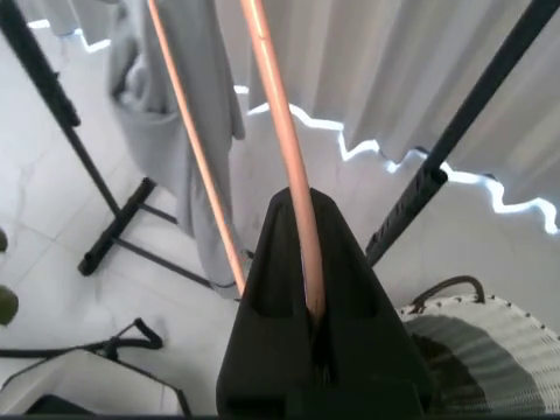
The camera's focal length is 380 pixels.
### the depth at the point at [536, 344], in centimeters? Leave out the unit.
74.4

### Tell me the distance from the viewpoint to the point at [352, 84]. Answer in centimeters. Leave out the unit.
131.6

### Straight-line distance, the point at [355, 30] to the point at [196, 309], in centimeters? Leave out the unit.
97.2

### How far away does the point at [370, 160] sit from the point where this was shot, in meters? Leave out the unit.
1.460

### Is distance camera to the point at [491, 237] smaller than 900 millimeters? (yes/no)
No

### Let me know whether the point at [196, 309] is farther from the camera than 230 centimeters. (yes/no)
No

